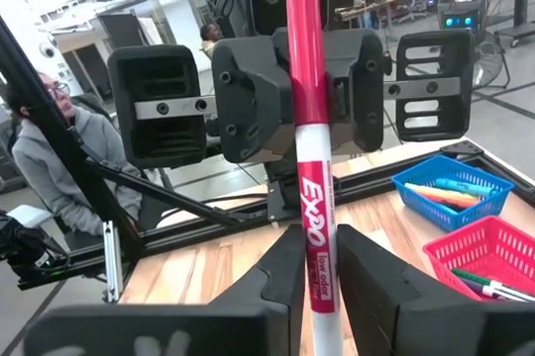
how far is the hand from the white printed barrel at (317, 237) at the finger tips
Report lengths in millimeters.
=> About 8 mm
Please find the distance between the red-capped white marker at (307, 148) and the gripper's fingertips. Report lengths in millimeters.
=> About 30 mm
